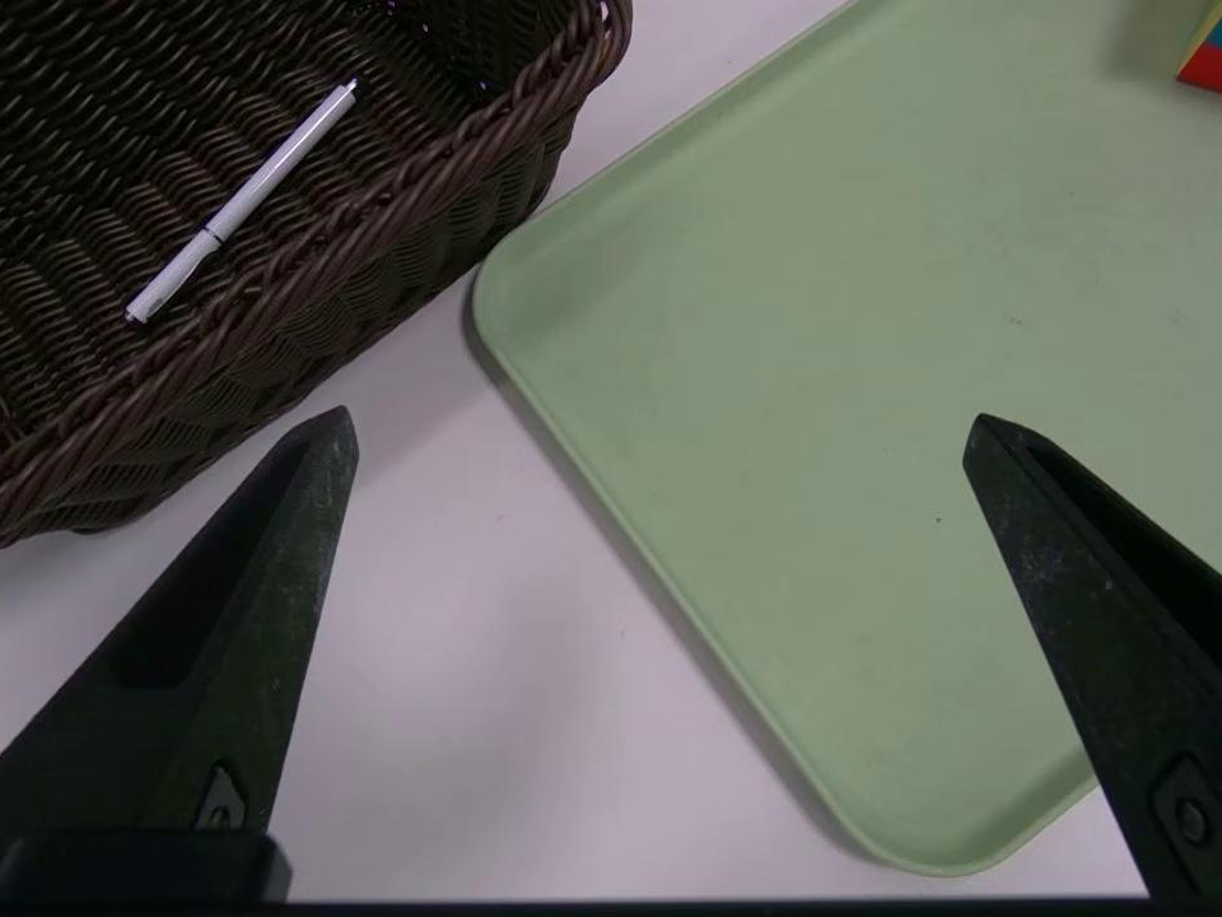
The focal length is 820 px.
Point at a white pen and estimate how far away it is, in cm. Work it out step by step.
Location: (246, 196)
Opposite edges: (131, 320), (357, 84)
Span in pixels = √((357 - 131)² + (320 - 84)²) = 327 px
True span ≈ 13.4 cm
Distance = focal length · true span / span in pixels = 820 · 13.4 / 327 = 33.6 cm
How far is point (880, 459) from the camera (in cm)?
28.7
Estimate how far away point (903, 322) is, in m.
0.301
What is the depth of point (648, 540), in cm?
29.0
